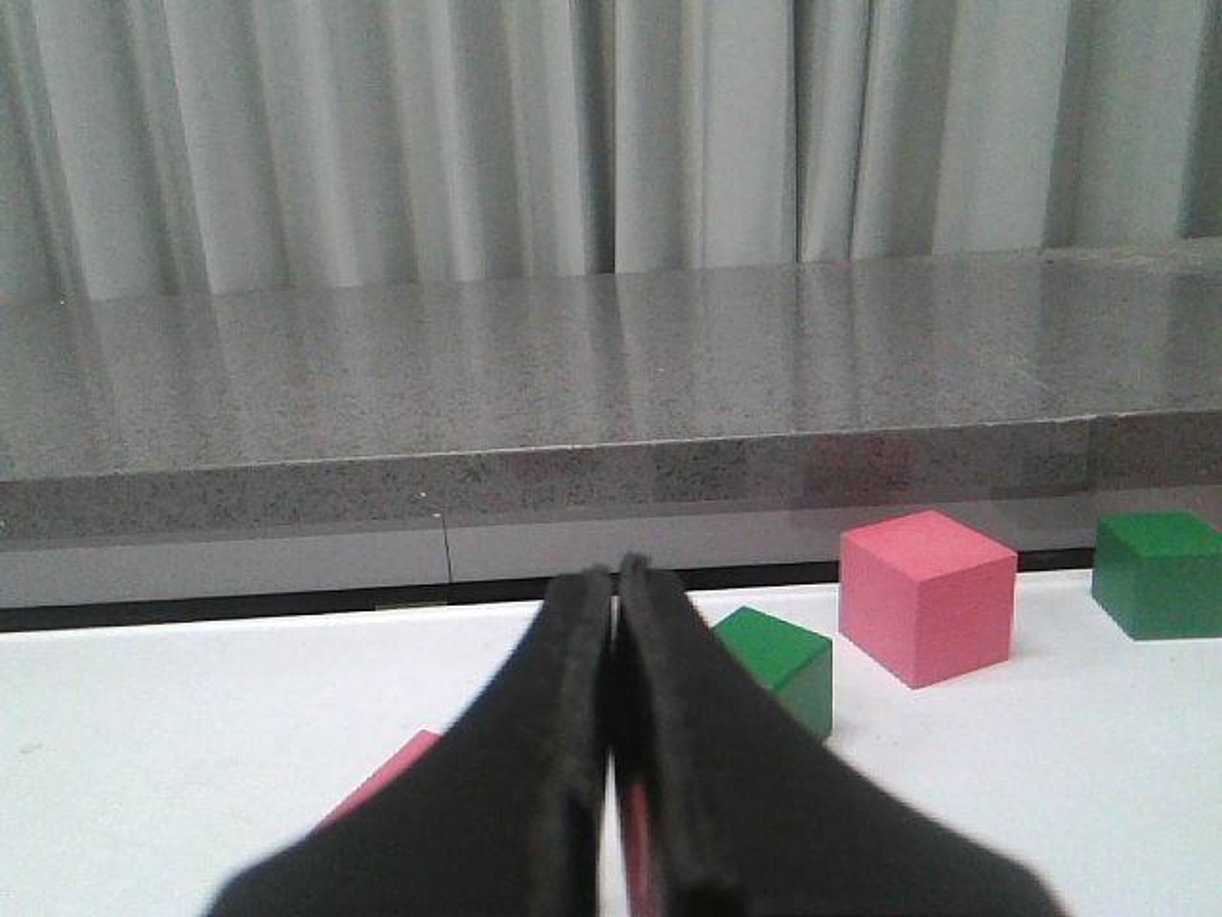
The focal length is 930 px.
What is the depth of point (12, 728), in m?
0.467
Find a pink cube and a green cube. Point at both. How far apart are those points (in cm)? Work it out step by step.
Pink cube: at (927, 583), depth ≈ 43.8 cm
Green cube: at (1156, 581), depth ≈ 47.2 cm
Offset across the image ≈ 12.5 cm
Depth offset = 47.2 - 43.8 = 3.4 cm
Straight-line distance = √(offset across the image² + depth offset²) = √(12.5² + 3.4²) = 13.0 cm
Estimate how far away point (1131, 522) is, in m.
0.504
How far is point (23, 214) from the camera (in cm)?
113.4
